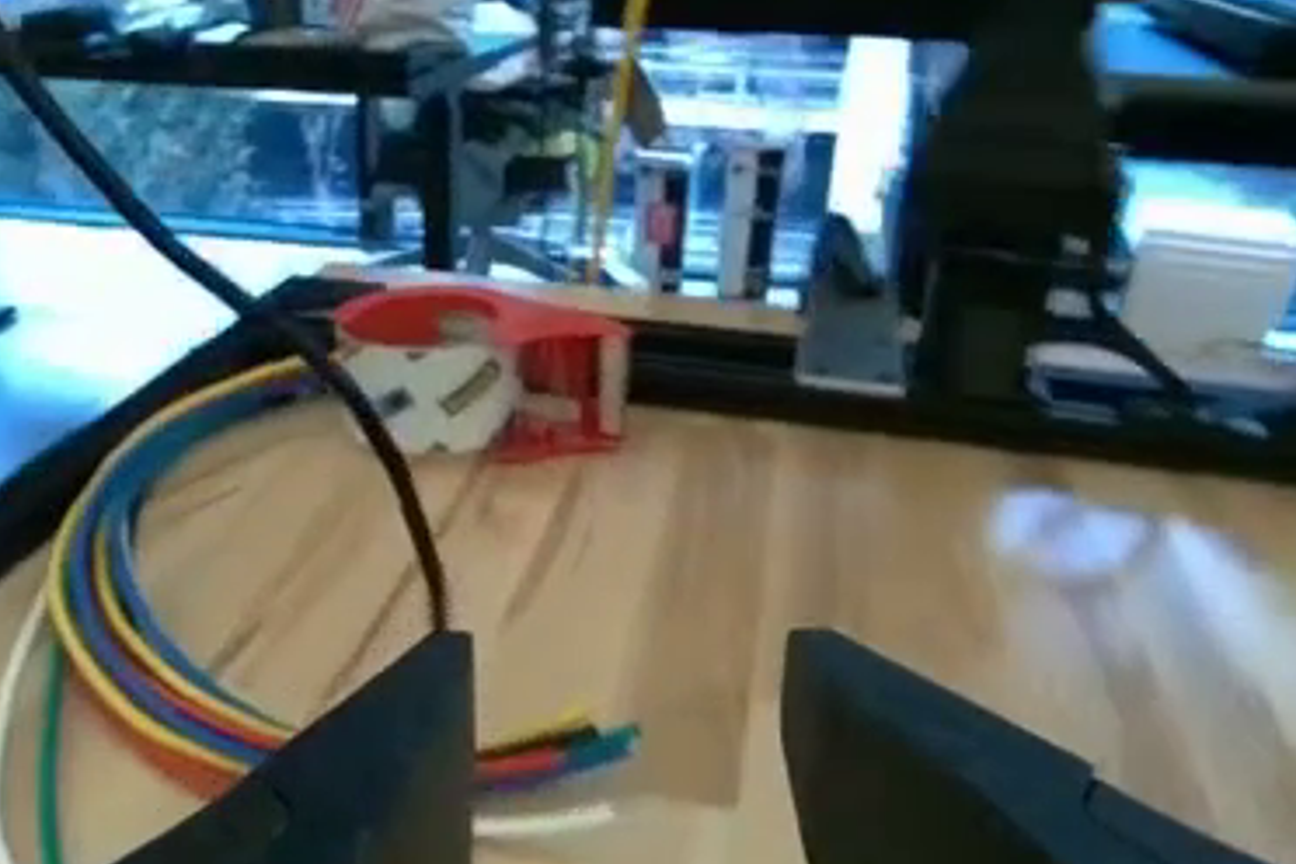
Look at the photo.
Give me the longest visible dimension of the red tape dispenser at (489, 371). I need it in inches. Approximately 5.0 in
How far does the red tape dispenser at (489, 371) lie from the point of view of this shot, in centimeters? Approximately 50.0 cm
